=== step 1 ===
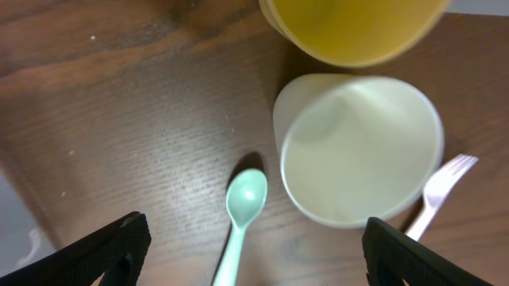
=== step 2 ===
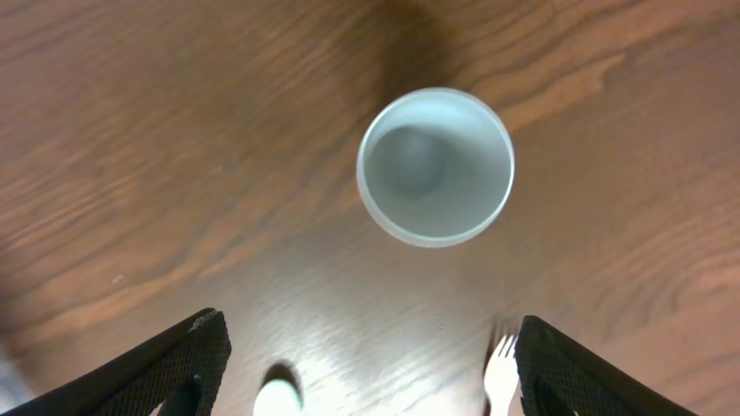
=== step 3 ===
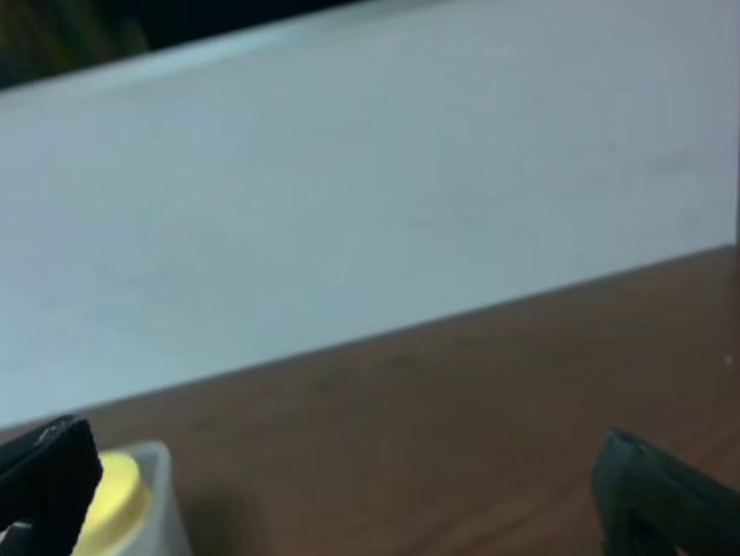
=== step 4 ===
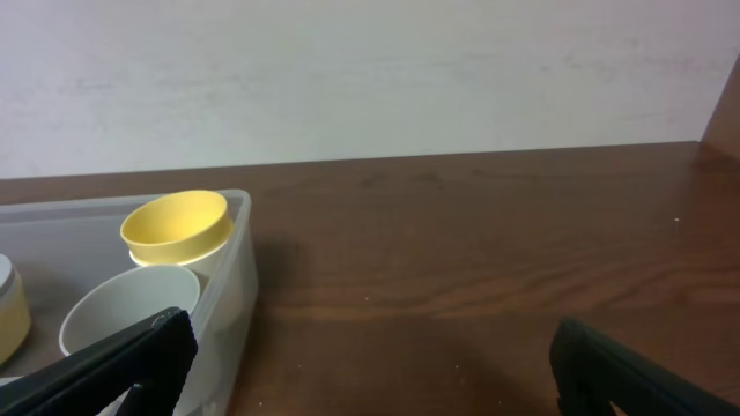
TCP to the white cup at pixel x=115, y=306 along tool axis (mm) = 122
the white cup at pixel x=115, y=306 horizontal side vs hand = left
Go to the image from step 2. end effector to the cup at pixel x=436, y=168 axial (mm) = 178
